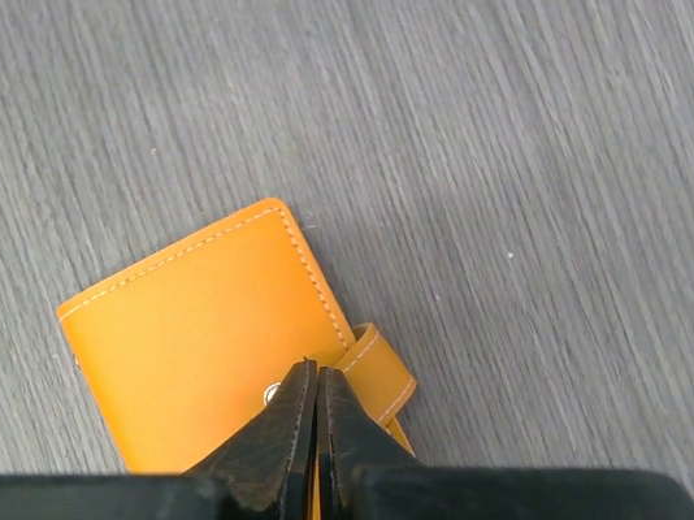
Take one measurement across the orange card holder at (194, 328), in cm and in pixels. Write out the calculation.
Actual span ≈ 7.2 cm
Opposite edges: (111, 432), (344, 320)
Span in the image = √((344 − 111)² + (432 − 320)²) = 259 px
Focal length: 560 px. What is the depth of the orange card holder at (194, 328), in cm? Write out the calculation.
Distance from the camera = focal length × actual span / span in the image = 560 × 7.2 / 259 = 15.6 cm
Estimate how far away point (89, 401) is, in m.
0.175
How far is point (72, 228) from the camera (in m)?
0.176
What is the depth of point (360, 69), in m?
0.174
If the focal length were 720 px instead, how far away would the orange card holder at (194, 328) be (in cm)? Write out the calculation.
Distance from the camera = focal length × actual span / span in the image = 720 × 7.2 / 259 = 20.0 cm
